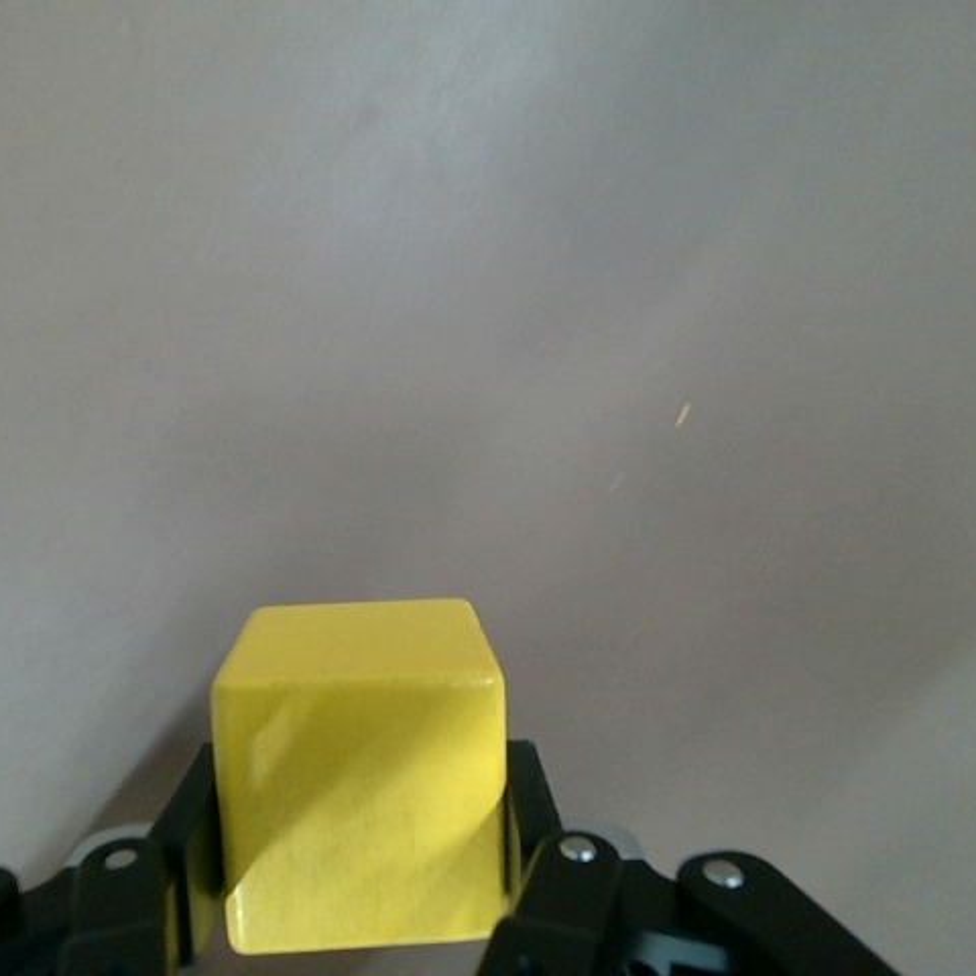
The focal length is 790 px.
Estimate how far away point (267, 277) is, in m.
0.35
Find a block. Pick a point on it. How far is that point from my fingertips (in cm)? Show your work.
Where the fingertips would meet: pixel (368, 777), depth ~ 16.4 cm
Block: pixel (358, 712), depth ~ 13.1 cm
Forward = object depth - fingertip depth = 13.1 - 16.4 = -3.3 cm
Right of the fingertips ~ 0.1 cm
Down from the fingertips ~ -2.3 cm
Total distance = sqrt(forward**2 + right**2 + down**2) = sqrt((-3.3)**2 + 0.1**2 + (-2.3)**2) = 4.0 cm
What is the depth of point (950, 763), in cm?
43.3
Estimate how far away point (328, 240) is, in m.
0.35
